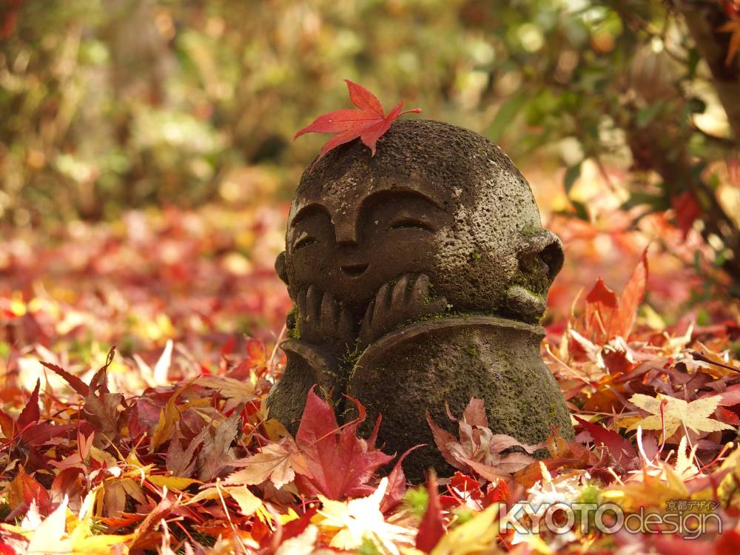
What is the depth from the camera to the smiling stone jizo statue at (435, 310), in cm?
99.8
